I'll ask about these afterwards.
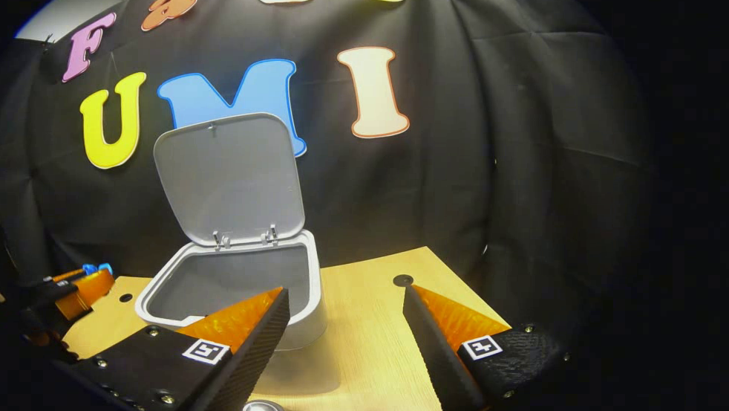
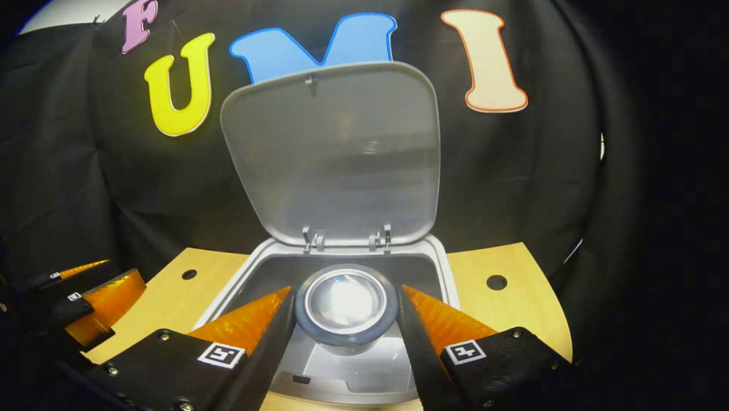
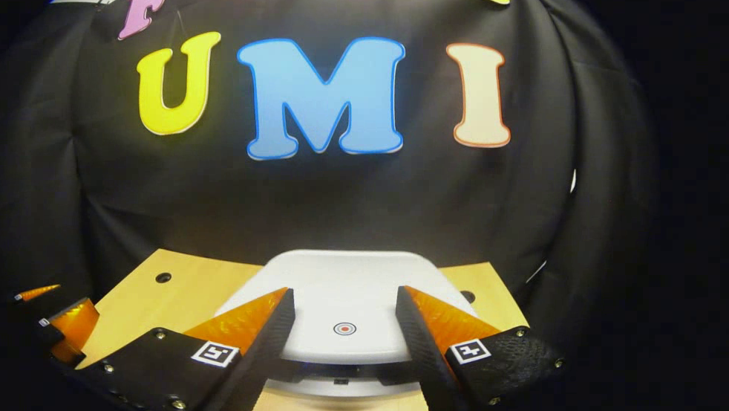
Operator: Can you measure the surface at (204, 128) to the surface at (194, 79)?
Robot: 14.1 centimeters
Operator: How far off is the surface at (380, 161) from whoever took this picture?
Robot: 50.7 centimeters
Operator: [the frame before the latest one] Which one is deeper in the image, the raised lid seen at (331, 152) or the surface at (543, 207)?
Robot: The surface at (543, 207)
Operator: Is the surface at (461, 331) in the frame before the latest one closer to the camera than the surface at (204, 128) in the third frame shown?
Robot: Yes
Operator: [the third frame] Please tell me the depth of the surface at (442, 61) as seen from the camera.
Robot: 42.1 centimeters
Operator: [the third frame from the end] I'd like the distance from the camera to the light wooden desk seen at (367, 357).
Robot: 37.3 centimeters
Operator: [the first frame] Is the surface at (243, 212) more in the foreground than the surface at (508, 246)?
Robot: Yes
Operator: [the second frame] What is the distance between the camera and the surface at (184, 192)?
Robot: 52.6 centimeters
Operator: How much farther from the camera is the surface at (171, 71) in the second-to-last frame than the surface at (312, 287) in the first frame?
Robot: 13.5 centimeters
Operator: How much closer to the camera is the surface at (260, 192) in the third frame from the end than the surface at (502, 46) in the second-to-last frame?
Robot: 5.4 centimeters
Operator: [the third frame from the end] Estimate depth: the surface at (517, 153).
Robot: 61.2 centimeters
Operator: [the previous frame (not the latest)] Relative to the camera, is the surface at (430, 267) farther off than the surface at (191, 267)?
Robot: No
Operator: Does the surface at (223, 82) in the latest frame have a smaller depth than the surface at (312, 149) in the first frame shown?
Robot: Yes
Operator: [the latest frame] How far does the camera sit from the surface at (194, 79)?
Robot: 36.4 centimeters
